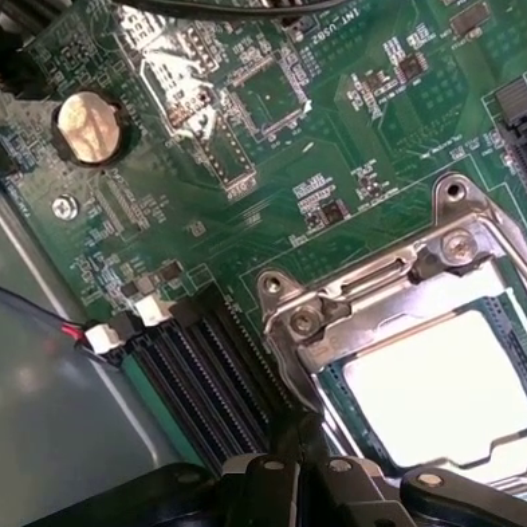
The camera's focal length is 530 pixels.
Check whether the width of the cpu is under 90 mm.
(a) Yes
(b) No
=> a
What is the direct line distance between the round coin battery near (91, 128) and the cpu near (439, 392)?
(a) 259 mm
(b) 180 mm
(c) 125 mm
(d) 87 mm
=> c
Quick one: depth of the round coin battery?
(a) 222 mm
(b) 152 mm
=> b
